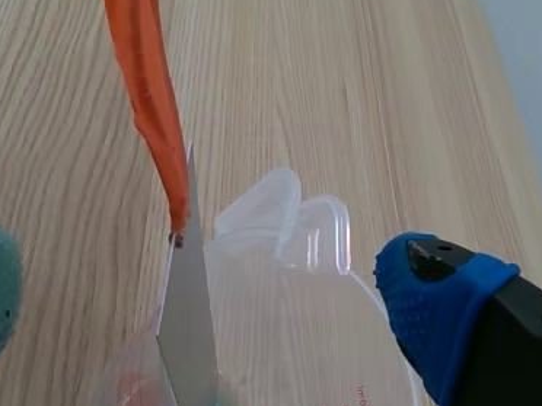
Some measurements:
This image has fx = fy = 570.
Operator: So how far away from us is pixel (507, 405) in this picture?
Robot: 87 mm
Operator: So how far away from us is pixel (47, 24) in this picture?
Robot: 289 mm
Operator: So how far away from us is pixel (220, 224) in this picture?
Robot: 279 mm
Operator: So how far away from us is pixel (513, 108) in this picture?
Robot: 599 mm
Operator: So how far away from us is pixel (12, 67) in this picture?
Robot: 263 mm
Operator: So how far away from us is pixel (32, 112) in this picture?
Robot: 257 mm
